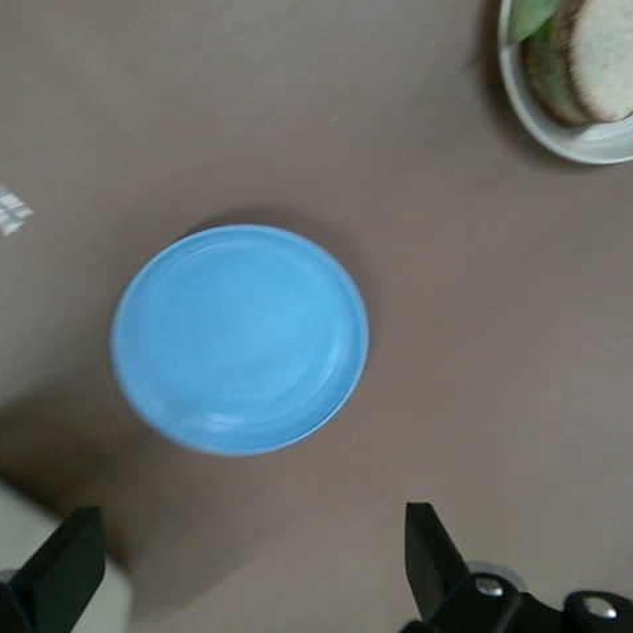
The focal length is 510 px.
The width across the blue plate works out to 203 mm.
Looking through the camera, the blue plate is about 418 mm away.
